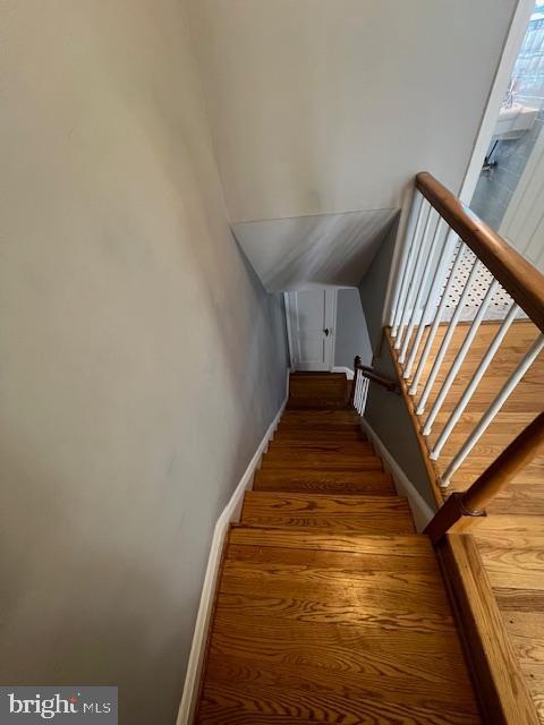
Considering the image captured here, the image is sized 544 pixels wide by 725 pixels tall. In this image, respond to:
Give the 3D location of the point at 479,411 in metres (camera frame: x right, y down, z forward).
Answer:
(0.99, 0.23, 1.38)

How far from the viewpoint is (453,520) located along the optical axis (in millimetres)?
1006

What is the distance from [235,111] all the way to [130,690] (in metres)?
1.92

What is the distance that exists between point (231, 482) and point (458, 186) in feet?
5.93

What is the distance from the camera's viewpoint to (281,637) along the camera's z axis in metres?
0.99

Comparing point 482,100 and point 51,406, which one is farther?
point 482,100

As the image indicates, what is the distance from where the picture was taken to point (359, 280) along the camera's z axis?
96.7 inches

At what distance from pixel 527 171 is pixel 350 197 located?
158cm

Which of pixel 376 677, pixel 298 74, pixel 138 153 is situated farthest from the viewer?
pixel 298 74

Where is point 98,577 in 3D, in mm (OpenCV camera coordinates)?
(-340, 420, 565)

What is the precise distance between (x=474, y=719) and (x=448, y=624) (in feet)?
0.67

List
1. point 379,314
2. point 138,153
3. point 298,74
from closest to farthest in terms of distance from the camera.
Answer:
point 138,153 < point 298,74 < point 379,314

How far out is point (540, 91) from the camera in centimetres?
205

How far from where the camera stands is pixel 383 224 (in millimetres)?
1613

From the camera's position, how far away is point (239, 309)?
5.60ft

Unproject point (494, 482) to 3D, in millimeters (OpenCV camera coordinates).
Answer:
(633, 340, 823)

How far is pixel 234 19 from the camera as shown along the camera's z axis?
1024mm

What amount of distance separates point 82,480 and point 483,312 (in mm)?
1184

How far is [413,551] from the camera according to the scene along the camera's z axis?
1.13 meters

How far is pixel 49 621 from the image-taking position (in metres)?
0.46

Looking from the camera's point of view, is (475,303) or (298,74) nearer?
(298,74)

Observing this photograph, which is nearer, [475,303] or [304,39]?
[304,39]

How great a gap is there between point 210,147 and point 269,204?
0.38m
